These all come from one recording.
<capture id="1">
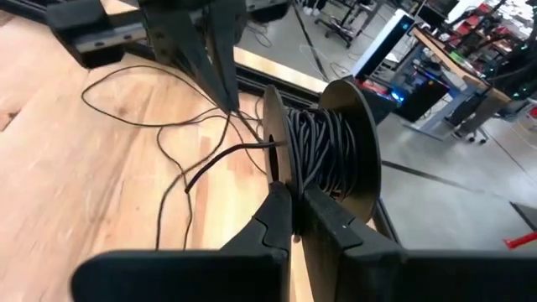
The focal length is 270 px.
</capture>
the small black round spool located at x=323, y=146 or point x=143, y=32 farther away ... Point x=143, y=32
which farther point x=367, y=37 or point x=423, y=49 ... Point x=367, y=37
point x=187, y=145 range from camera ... 0.41 meters
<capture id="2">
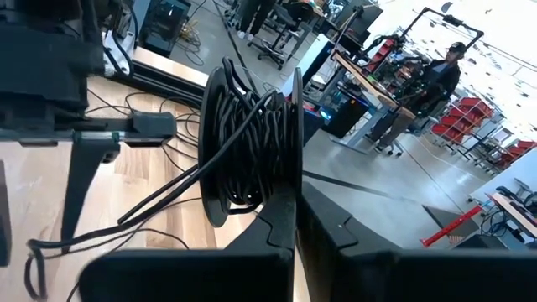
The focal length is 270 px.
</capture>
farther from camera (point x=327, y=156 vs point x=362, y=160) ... Point x=362, y=160
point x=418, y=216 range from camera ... 3.03 meters
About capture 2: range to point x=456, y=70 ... 3.11 meters
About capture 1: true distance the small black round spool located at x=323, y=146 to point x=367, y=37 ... 4.97 meters
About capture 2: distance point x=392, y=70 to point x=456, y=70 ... 0.69 meters
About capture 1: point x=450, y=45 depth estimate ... 3.16 meters
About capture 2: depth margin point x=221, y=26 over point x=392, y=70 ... 0.88 meters
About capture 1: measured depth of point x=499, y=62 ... 2.87 meters
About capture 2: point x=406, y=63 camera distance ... 3.38 meters
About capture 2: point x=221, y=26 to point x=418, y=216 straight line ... 3.88 meters
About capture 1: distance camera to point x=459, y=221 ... 2.24 meters
